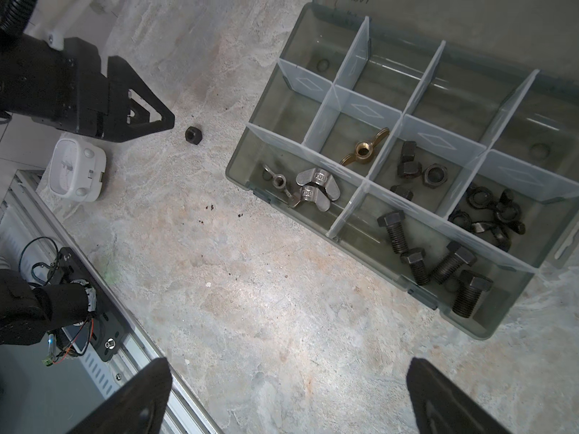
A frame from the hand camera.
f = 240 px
Prompt: Give me the range from the camera to the spot at (x=0, y=69). I need it in centimetres.
Response: From the look of it, the spot at (x=0, y=69) is 18.2 centimeters from the camera.

Prompt: Which is at a greater distance from the camera, the spot at (x=125, y=233) or the spot at (x=269, y=253)?
Response: As for the spot at (x=125, y=233) and the spot at (x=269, y=253), the farther away is the spot at (x=125, y=233).

Prompt: What's farther from the viewpoint: the spot at (x=488, y=129) or the spot at (x=154, y=211)?
Response: Seen from the camera, of the spot at (x=488, y=129) and the spot at (x=154, y=211) the further one is the spot at (x=154, y=211).

Prompt: Is the distance from the camera to the spot at (x=270, y=139) smaller than the distance from the camera to the spot at (x=408, y=248)? (yes/no)
Response: no

Prompt: The spot at (x=488, y=129) is how far from the spot at (x=0, y=69) (centimetres)?
Response: The actual distance between the spot at (x=0, y=69) and the spot at (x=488, y=129) is close to 41.1 centimeters.

